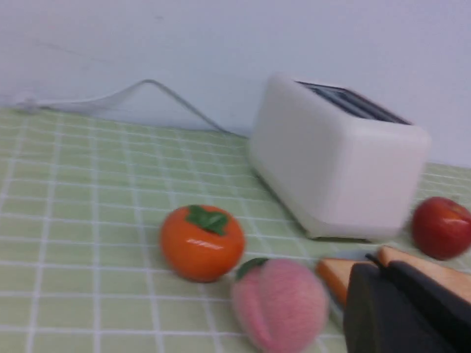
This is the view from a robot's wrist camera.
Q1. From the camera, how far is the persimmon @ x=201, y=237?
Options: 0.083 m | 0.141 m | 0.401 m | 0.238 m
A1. 0.401 m

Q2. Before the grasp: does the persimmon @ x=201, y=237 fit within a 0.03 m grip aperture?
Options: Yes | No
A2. No

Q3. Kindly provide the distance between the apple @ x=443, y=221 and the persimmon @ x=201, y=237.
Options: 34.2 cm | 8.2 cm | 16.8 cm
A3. 34.2 cm

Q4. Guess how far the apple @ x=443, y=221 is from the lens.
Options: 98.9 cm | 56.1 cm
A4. 56.1 cm

